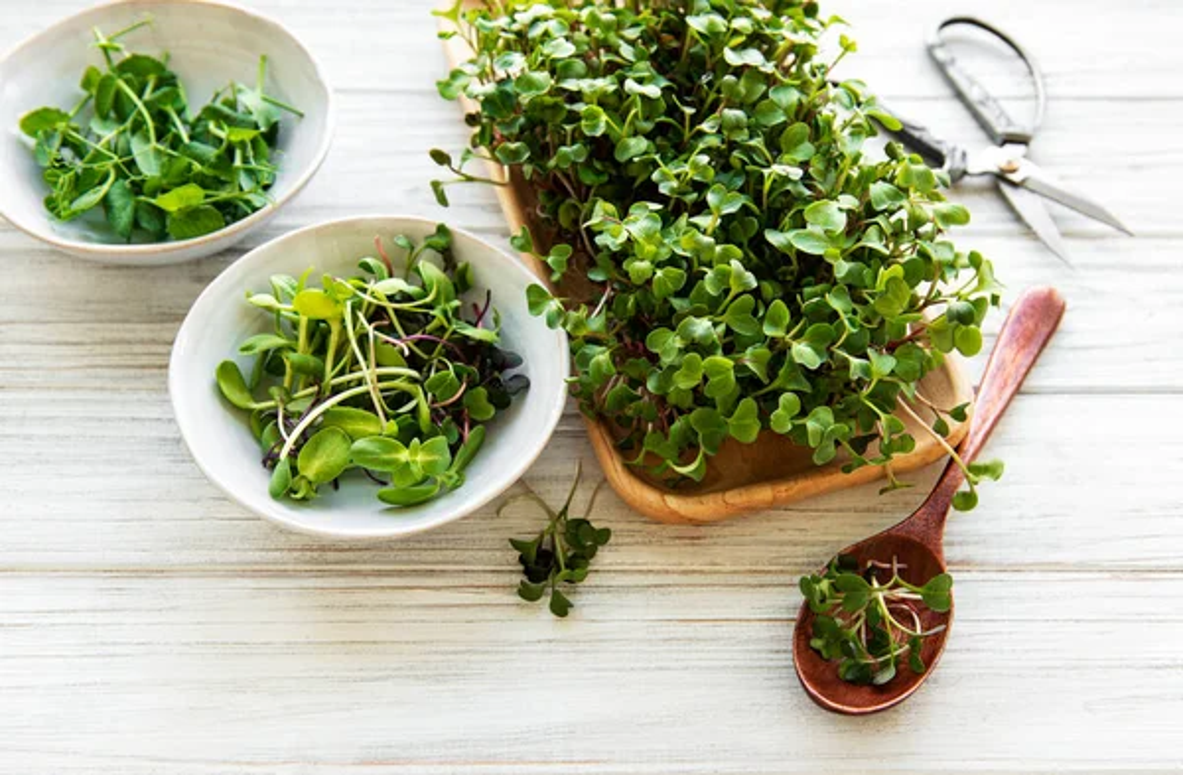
Q: Determine the distance from the metal scissors at (1004, 146) to the wooden spoon at (931, 517).
A. 283 millimetres
B. 461 millimetres
C. 751 millimetres
D. 174 millimetres
A: D. 174 millimetres
Q: Which is at less depth: the small white bowl at (357, 497) or the metal scissors?
A. the metal scissors
B. the small white bowl
A: B. the small white bowl
Q: Let me check the distance from the small white bowl at (357, 497) to the spot at (620, 436).
A. 50 millimetres
B. 95 millimetres
C. 26 millimetres
D. 14 millimetres
A: B. 95 millimetres
Q: How far is the wooden spoon from me, looking through this camera?
A. 314 millimetres
B. 157 millimetres
C. 1249 millimetres
D. 626 millimetres
A: D. 626 millimetres
Q: What distance separates the spot at (249, 284) from the camera?
A. 1249 millimetres
B. 622 millimetres
A: B. 622 millimetres
Q: the spot at (620, 436) further than 300 millimetres from cam
A. Yes
B. No
A: A. Yes
